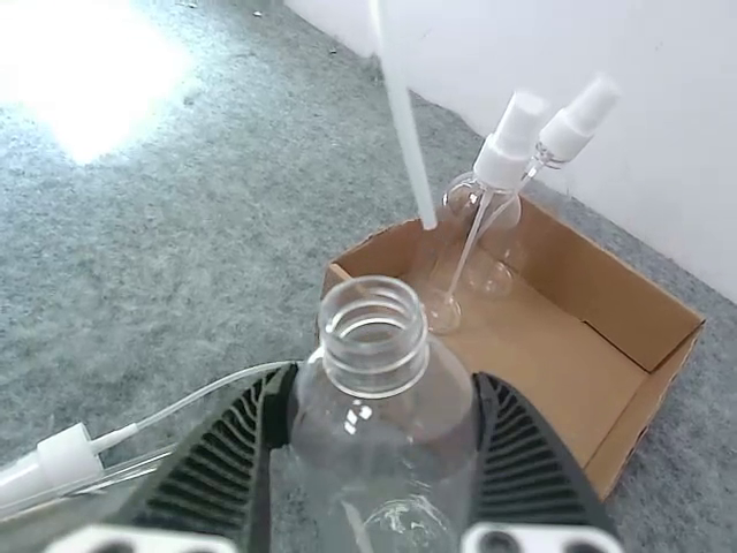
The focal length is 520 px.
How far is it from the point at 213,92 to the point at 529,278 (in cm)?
31.2

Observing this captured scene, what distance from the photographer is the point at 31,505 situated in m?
0.203

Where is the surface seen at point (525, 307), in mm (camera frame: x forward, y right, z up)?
(356, 100, -20)

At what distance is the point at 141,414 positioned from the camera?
0.243m

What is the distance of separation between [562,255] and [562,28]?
21.4 cm

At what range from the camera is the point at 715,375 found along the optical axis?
361 mm

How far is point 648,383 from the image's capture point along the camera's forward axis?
12.47 inches

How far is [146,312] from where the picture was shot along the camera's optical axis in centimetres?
28.2

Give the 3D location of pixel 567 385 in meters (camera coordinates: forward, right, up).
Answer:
(0.316, 0.114, -0.065)

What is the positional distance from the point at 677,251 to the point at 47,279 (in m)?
0.466

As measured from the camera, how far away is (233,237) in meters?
0.337

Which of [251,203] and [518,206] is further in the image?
[251,203]

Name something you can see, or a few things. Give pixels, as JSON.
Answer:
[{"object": "hanging tube", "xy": [405, 128]}]

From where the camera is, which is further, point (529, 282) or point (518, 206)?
point (529, 282)

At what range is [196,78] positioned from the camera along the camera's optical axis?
1.528ft

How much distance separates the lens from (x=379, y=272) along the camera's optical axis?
0.316 meters

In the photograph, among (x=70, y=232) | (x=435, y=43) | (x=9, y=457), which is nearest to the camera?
(x=9, y=457)

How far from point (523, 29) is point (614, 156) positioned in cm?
13.6
